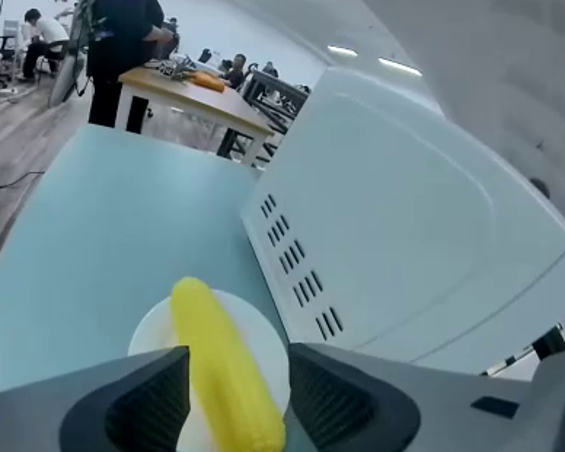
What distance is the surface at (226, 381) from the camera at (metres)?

0.133m

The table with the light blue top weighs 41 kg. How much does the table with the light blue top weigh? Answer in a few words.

41 kg

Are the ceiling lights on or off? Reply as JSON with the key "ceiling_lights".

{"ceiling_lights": "on"}

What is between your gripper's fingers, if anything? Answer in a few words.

A long yellow object

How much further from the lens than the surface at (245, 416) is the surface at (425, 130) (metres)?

0.032m

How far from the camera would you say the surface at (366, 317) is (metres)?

0.166m

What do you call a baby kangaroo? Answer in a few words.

A joey

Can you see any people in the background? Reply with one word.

Yes

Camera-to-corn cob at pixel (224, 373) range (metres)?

0.136m

